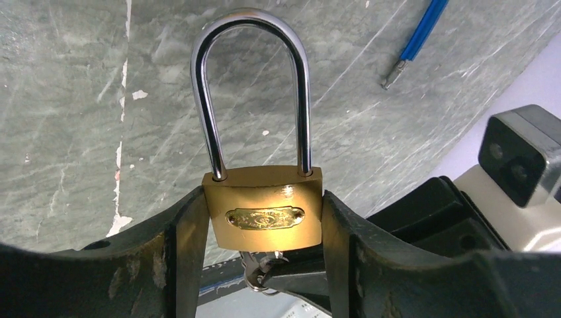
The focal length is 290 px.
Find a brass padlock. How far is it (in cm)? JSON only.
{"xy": [263, 199], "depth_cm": 13.0}
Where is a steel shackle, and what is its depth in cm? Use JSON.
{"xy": [256, 18], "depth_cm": 9.5}
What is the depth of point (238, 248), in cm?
14.0
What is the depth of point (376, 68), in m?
0.28
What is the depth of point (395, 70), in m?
0.28
